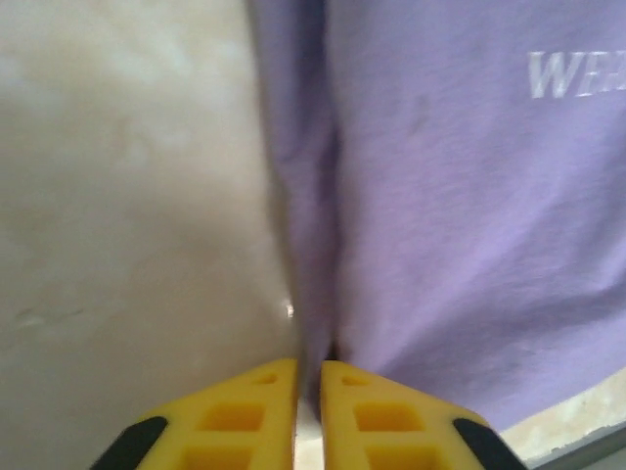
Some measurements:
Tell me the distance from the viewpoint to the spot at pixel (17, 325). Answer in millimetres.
around 74 mm

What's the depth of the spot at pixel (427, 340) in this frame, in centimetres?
around 10.7 cm

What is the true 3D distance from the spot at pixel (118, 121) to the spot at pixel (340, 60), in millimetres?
around 46 mm

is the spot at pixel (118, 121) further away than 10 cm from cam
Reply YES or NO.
NO

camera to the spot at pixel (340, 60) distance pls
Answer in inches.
around 3.0 in

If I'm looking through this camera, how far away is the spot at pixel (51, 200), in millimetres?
around 73 mm

